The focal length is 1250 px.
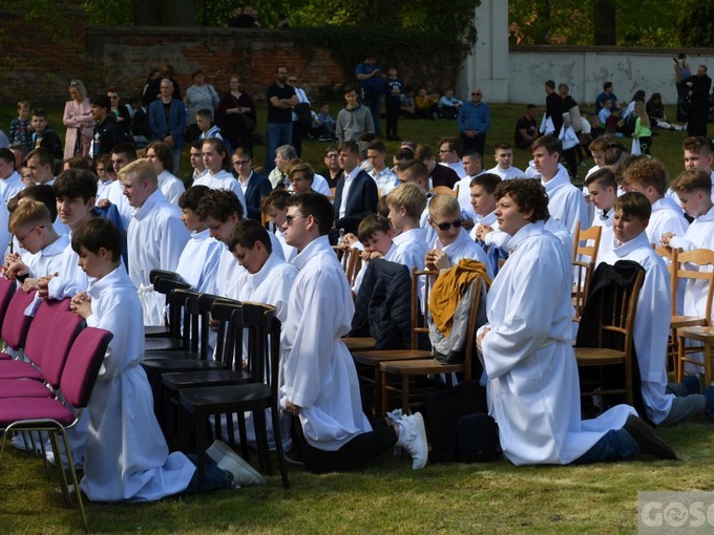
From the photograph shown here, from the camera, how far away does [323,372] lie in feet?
24.6

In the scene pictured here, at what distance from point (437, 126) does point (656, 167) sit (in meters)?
20.0

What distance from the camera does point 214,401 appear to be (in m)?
6.77

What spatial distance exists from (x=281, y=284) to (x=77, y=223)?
227cm

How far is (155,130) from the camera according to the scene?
20147mm

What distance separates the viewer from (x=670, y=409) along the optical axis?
848 cm

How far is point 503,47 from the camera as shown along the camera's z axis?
34738 millimetres

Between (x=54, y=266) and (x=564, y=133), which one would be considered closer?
(x=54, y=266)

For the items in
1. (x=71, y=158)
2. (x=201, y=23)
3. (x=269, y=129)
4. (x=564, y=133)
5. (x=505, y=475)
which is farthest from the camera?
(x=201, y=23)

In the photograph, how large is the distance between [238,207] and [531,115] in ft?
65.7

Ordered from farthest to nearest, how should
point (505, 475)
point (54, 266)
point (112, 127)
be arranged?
1. point (112, 127)
2. point (54, 266)
3. point (505, 475)

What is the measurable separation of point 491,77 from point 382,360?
27.3 metres

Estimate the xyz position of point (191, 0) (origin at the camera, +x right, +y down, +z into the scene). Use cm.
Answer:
(-417, -674, 3169)

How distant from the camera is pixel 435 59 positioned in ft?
112

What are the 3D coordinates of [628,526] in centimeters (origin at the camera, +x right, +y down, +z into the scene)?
(134, 128, 619)

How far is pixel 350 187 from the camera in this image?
45.1ft

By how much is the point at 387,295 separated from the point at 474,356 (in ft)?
2.95

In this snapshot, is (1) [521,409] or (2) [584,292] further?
(2) [584,292]

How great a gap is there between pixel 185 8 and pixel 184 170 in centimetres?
948

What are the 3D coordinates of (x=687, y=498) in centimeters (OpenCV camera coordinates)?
(174, 122, 660)

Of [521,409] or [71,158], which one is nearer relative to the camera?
[521,409]

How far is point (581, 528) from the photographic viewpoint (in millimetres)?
6207

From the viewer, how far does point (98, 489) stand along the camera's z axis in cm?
691
